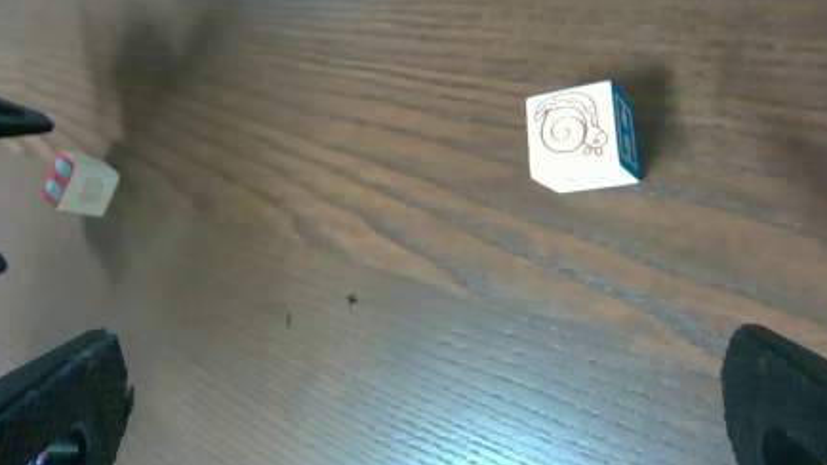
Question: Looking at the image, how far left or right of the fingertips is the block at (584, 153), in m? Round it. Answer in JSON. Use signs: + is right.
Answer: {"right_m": 0.05}

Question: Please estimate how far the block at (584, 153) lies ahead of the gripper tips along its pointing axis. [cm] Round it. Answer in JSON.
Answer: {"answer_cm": 11}

